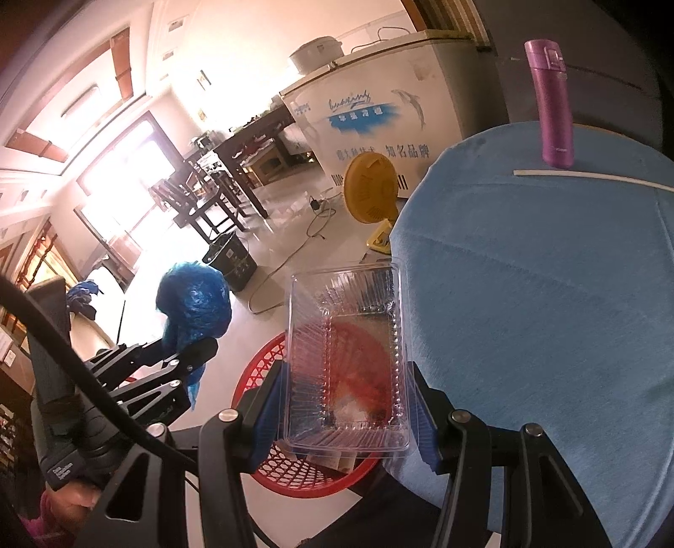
<question>delta depth the spot at pixel (141, 181) vs the spot at pixel (234, 150)?
A: 11 ft
B: 6 ft
C: 22 ft
D: 3 ft</question>
<answer>B</answer>
<question>Distance of the spot at pixel (316, 251) from the lens?
A: 5 ft
B: 3 ft
C: 18 ft
D: 9 ft</question>
<answer>A</answer>
<question>Please tell me whether the spot at pixel (195, 224) or the spot at pixel (418, 253) is farther from the camera.
A: the spot at pixel (195, 224)
B: the spot at pixel (418, 253)</question>
<answer>A</answer>
<question>The spot at pixel (549, 217) or the spot at pixel (242, 296), farther from camera?
A: the spot at pixel (549, 217)
B: the spot at pixel (242, 296)</question>
<answer>B</answer>
